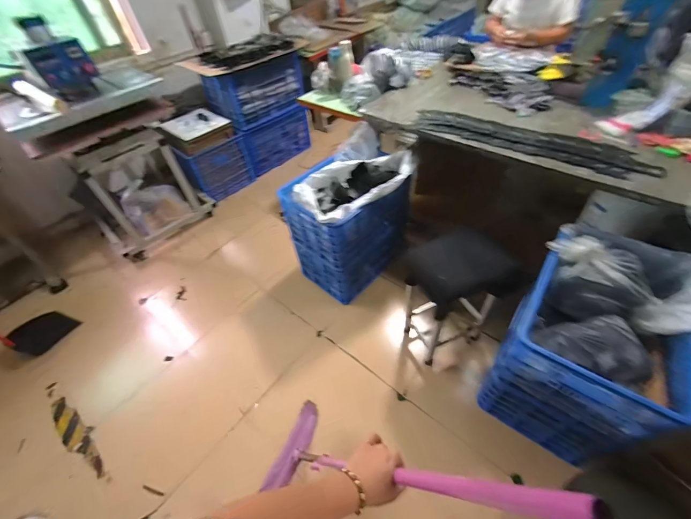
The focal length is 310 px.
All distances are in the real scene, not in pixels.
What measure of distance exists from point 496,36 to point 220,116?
1902 millimetres

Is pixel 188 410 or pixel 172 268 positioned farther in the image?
pixel 172 268

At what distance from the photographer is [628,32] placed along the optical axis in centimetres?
116.9

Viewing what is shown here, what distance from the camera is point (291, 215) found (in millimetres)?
1467

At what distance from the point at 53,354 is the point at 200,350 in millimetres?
798

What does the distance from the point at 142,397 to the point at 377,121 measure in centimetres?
172.9

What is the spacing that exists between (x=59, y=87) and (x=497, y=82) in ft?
6.605

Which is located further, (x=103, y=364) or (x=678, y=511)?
(x=103, y=364)

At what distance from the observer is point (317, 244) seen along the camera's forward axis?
1472 mm

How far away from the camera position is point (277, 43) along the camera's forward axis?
219.5 cm

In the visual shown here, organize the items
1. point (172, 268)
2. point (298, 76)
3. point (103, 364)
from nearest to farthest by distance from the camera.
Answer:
point (103, 364) → point (172, 268) → point (298, 76)

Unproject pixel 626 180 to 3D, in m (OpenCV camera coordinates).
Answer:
(0.990, -0.278, 1.074)

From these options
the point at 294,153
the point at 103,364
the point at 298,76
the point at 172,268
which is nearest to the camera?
the point at 103,364

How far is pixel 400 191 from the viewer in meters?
1.471

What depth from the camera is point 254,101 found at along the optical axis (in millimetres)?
2247

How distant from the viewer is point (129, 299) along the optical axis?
183.3 centimetres

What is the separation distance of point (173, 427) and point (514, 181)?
88.73 inches

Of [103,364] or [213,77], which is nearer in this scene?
[103,364]

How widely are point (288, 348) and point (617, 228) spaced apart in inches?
65.39

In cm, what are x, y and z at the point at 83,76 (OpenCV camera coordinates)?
(-120.2, -83.6, 140.0)

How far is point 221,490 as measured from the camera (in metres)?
1.235

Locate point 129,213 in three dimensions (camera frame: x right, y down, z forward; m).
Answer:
(-1.425, -0.302, 2.013)

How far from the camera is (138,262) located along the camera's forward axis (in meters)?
1.973
